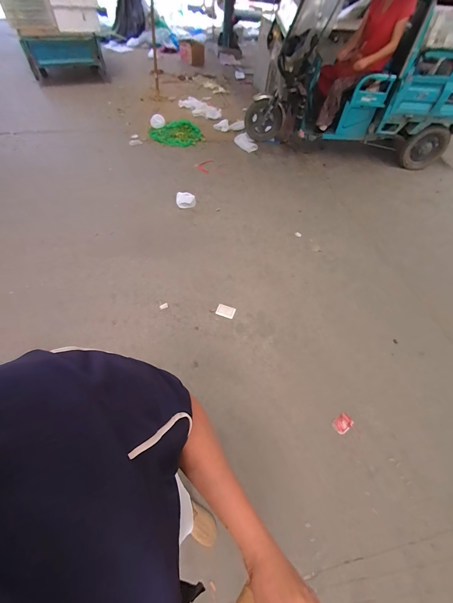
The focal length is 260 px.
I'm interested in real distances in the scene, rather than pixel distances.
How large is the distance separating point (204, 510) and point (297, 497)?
0.41 metres

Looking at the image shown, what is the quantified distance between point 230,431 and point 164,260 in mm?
1254

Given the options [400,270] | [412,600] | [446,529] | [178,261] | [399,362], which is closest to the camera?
[412,600]

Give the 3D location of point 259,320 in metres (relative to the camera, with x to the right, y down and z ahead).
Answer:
(0.213, 0.126, 1.686)

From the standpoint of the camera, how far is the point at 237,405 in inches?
52.30

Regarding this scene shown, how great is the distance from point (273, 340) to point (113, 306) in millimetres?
1106

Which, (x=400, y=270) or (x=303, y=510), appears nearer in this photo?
(x=303, y=510)

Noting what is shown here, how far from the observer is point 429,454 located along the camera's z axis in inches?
50.56

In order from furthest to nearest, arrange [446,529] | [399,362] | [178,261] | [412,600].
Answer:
[178,261] > [399,362] > [446,529] > [412,600]

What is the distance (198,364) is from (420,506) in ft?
3.98

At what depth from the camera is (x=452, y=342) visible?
170.4cm

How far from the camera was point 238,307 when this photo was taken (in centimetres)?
174.6

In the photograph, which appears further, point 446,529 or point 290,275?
point 290,275

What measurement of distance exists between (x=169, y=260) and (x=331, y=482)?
1638mm

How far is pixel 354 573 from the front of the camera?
3.206ft

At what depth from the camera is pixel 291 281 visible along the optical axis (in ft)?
6.26

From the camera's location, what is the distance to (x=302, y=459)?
1.20m

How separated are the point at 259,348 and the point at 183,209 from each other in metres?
1.43

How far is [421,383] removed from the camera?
1530 mm

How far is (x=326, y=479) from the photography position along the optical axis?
116.3cm

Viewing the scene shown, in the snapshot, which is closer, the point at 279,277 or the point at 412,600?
the point at 412,600

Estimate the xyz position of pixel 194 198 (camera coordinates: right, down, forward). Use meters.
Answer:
(-0.291, -0.905, 2.325)

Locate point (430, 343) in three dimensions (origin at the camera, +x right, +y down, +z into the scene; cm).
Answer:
(131.6, 27.3, 168.2)
